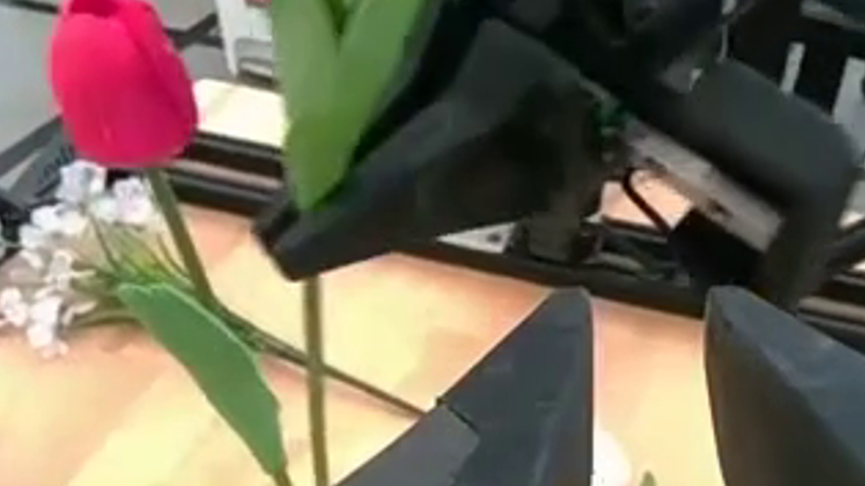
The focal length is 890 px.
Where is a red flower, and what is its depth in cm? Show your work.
Position in the image: (122, 81)
Opposite edges: (53, 95), (176, 54)
Size in pixels = √((176 - 53)² + (95 - 54)²) = 130 px
True size ≈ 3.2 cm
Depth = focal length × true size / size in pixels = 890 × 3.2 / 130 = 21.9 cm
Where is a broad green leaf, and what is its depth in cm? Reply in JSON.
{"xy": [182, 325], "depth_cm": 24.6}
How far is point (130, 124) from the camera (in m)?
0.22
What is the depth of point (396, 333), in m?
0.59
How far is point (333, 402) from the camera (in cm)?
54.1
